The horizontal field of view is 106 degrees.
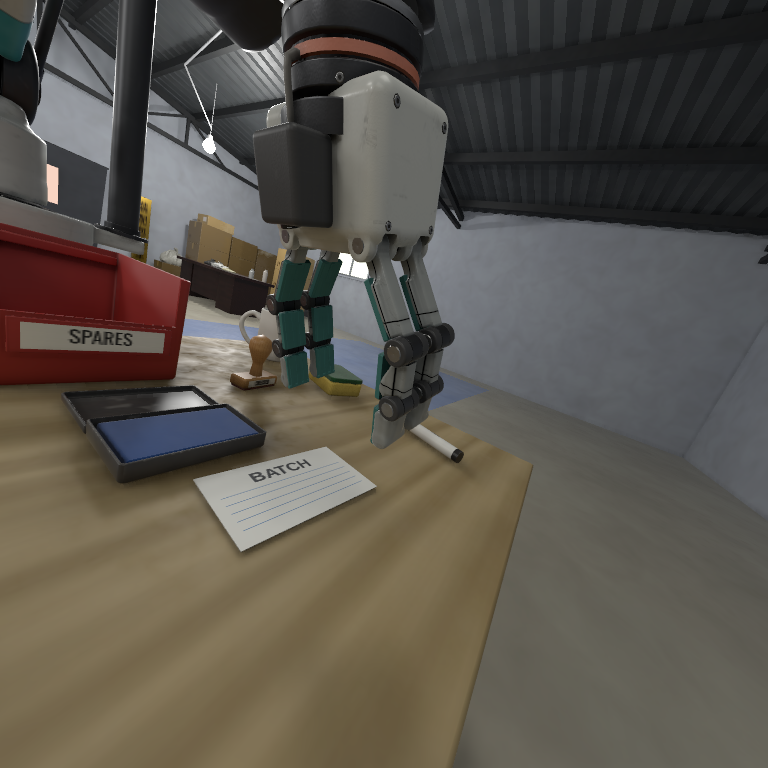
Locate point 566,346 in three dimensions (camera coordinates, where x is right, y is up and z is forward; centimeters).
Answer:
(381.4, 78.4, 595.3)

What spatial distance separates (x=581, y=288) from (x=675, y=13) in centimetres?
373.8

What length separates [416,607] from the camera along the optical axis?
0.168 m

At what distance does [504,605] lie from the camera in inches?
42.64

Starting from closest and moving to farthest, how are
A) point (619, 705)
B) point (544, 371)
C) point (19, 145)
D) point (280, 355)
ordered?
1. point (280, 355)
2. point (19, 145)
3. point (619, 705)
4. point (544, 371)

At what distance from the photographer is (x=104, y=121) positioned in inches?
243.63

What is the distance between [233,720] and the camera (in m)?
0.105

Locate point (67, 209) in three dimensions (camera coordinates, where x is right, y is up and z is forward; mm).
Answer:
(-6866, 3785, 6178)

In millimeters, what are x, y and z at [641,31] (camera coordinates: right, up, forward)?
(2513, 3440, 2779)

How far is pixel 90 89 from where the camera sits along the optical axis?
5627 millimetres

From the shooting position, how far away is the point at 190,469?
22.1cm

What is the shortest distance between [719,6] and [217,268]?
711.1 centimetres

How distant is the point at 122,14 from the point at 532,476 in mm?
2873

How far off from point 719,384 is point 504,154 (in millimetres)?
5320

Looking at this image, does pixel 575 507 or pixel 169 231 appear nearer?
pixel 575 507

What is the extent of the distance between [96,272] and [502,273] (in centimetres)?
725.5

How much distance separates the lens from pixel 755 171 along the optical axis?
3.636 metres

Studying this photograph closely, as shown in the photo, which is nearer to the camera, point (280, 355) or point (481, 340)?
point (280, 355)

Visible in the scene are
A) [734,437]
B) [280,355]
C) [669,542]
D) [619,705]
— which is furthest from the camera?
[734,437]

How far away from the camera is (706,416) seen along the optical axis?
493.7 centimetres

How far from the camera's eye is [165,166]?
722.6 cm

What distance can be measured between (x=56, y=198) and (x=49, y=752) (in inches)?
386.73

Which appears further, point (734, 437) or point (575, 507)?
point (734, 437)
